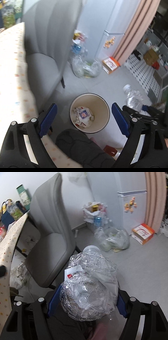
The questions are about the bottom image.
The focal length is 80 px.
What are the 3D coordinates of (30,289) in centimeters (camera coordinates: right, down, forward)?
(-83.2, 50.2, 100.9)

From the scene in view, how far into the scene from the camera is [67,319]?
0.758ft

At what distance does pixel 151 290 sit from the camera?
0.539 metres

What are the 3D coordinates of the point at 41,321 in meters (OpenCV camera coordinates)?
(-0.034, 0.049, 0.043)

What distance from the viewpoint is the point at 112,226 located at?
0.913 metres

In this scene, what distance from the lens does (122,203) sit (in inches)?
22.68

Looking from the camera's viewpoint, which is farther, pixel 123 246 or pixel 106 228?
pixel 106 228

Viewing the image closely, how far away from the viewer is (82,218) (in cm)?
116.7

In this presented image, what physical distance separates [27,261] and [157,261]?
131.3cm

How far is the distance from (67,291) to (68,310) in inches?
1.02

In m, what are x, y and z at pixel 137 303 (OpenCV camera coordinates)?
(0.051, 0.045, 0.058)

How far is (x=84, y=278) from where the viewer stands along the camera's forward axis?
0.095 metres

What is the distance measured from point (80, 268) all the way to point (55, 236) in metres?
0.611

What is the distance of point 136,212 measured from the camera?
0.680 metres

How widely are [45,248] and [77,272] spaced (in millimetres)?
591

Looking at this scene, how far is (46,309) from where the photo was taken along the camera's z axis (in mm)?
61

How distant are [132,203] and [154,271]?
2.353ft

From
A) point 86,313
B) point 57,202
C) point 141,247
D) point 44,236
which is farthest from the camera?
point 141,247

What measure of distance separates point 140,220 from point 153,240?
309mm

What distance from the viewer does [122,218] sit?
2.352 ft

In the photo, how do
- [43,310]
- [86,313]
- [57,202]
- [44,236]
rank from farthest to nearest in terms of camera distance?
1. [44,236]
2. [57,202]
3. [86,313]
4. [43,310]

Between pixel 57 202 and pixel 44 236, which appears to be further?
pixel 44 236

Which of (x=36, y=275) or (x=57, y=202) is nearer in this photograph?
(x=57, y=202)
